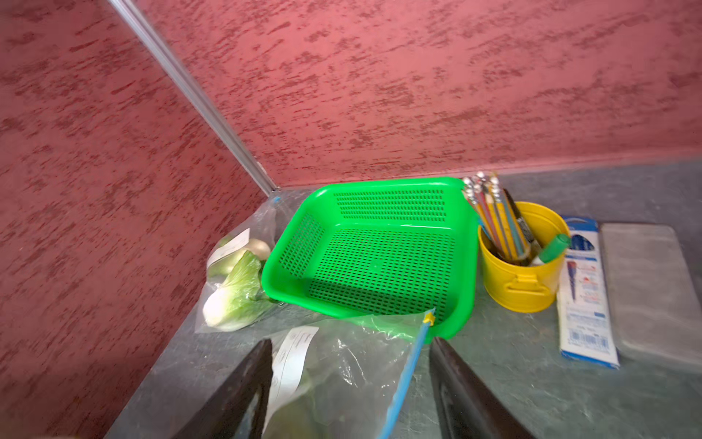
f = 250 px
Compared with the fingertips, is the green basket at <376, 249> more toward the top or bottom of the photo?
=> top
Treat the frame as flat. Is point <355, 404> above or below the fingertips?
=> below
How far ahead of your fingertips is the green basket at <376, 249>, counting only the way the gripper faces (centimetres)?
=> 37.4 centimetres
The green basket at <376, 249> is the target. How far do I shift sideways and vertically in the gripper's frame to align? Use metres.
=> 0.060 metres to the right, then 0.205 metres down
